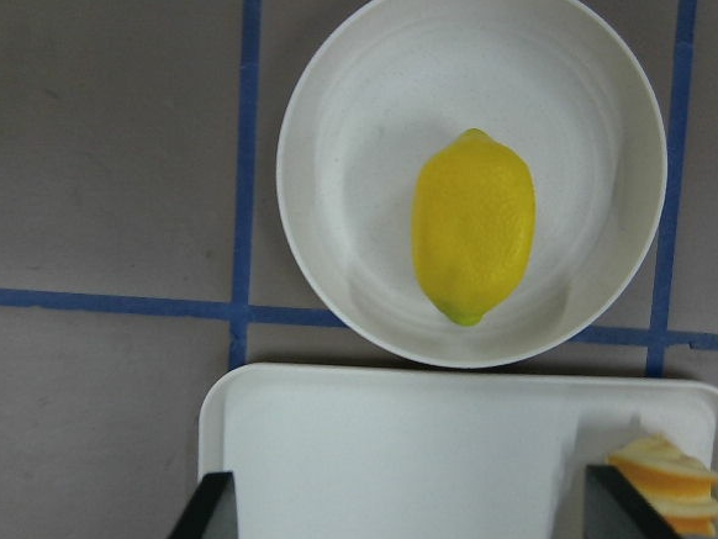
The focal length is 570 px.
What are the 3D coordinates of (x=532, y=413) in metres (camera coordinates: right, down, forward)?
(0.099, 0.083, 0.326)

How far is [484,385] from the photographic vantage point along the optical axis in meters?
0.33

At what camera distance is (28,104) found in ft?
1.04

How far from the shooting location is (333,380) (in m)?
0.33

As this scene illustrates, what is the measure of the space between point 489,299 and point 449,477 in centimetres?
12.5

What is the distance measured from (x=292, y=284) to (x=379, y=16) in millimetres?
147

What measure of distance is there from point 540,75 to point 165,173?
21.0cm

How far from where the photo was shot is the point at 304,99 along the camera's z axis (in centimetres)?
28.9

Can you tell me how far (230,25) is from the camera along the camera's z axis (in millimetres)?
311

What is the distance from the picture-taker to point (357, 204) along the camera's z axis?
0.31 m

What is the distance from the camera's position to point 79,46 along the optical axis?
31.3 centimetres

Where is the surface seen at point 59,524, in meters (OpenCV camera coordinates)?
(-0.178, 0.152, 0.340)

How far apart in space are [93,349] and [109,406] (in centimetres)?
3.4

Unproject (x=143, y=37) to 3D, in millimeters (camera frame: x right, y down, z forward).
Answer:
(-116, -125, 312)

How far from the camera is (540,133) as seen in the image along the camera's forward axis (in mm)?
311

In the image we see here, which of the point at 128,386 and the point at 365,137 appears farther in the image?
the point at 128,386

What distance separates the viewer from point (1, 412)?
334mm

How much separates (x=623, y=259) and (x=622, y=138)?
0.06 metres

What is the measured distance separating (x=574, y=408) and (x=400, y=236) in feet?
0.46
